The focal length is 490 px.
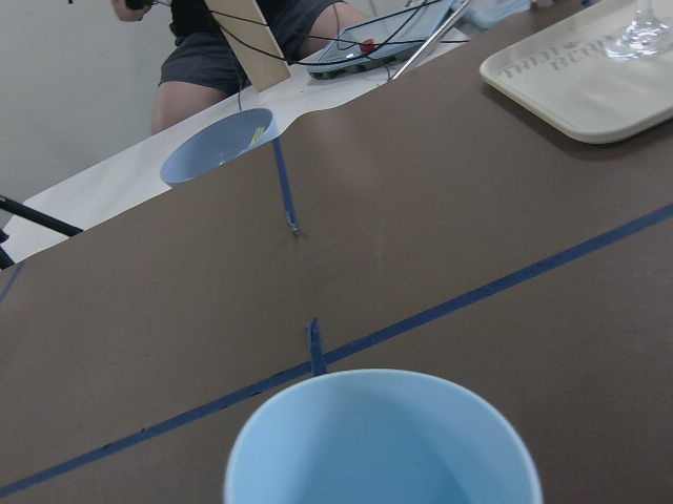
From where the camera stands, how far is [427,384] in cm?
16.8

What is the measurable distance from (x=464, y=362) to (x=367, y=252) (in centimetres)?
13.5

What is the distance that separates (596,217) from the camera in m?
0.320

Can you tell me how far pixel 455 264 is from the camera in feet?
1.119

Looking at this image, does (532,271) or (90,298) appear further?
(90,298)

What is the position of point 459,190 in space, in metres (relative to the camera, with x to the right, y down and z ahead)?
(0.100, -0.053, 0.402)

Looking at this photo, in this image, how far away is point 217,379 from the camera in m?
0.351

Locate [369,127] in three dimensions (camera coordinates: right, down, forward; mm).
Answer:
(37, -144, 553)

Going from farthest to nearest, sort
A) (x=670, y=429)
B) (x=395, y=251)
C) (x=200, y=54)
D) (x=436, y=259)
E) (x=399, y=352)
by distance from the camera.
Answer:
(x=200, y=54), (x=395, y=251), (x=436, y=259), (x=399, y=352), (x=670, y=429)

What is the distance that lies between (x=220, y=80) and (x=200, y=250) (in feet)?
3.278

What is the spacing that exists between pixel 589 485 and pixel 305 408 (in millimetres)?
133

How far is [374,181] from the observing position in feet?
1.524

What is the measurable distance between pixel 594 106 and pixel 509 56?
15.2 cm

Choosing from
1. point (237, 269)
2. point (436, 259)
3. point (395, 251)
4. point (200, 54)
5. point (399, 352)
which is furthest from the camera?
point (200, 54)

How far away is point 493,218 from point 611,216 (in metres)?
0.076

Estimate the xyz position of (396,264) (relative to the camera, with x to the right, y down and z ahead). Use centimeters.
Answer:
(4.5, 0.7, 36.6)

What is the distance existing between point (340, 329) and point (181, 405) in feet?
0.411

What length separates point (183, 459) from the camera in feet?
1.014

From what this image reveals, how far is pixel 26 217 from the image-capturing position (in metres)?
0.860

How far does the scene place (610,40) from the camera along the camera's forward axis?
0.471 meters

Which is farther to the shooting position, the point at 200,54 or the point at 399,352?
the point at 200,54

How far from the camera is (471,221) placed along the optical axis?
36.8 centimetres

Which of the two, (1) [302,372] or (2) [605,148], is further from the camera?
(2) [605,148]
